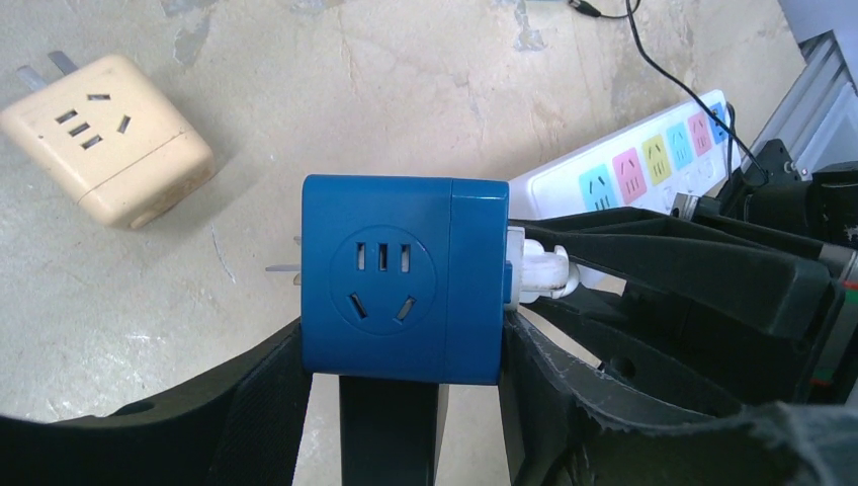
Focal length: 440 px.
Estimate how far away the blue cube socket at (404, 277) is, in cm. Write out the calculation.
Physical span ≈ 5.6 cm
Edges: (402, 379), (407, 177)
Span in the image = √((407 - 402)² + (379 - 177)²) = 202 px
Distance = focal length × physical span / span in the image = 440 × 5.6 / 202 = 12.2 cm
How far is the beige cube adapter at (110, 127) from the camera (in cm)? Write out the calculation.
Physical span ≈ 5.6 cm
Edges: (57, 181), (153, 85)
Span in the image = √((153 - 57)² + (181 - 85)²) = 136 px
Distance = focal length × physical span / span in the image = 440 × 5.6 / 136 = 18.1 cm
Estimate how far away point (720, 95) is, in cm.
43.9
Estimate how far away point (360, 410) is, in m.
0.141
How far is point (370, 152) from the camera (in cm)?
29.1
